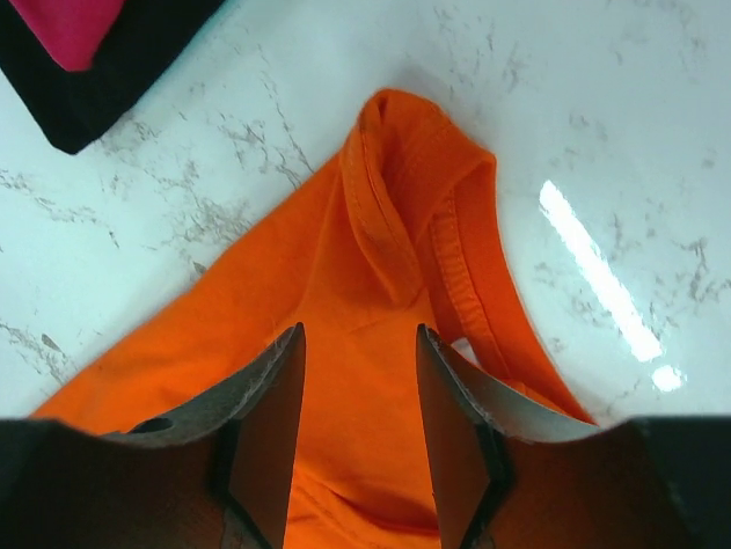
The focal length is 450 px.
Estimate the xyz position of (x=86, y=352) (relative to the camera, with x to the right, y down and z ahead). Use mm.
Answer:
(-168, 47, 270)

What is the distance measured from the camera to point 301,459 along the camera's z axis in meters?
0.221

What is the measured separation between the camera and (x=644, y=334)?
0.182m

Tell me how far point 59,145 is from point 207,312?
10.0cm

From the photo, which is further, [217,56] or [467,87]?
[217,56]

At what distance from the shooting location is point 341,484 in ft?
0.719

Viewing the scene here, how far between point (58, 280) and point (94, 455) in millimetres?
269

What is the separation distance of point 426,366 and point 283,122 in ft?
0.421

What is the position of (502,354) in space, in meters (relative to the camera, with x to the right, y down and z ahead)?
(0.059, 0.035, 0.195)

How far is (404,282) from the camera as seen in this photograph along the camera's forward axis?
17.6 centimetres

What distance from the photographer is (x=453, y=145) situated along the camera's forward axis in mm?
171

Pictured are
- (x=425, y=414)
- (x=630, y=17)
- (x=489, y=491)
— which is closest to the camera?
(x=489, y=491)

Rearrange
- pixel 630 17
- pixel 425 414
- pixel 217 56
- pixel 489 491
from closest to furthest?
pixel 489 491 → pixel 425 414 → pixel 630 17 → pixel 217 56

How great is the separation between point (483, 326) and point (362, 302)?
5.5 cm

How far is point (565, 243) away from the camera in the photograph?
0.181 metres

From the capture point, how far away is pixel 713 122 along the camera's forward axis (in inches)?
6.15

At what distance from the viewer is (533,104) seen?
0.170 m

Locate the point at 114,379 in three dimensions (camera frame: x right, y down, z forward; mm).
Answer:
(-141, 59, 253)

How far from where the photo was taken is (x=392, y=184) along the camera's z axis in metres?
0.178

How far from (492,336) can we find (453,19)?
12.7 cm

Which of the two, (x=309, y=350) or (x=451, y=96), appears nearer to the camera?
(x=451, y=96)

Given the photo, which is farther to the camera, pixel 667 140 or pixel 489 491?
pixel 667 140

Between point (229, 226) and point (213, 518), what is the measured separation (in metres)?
0.172
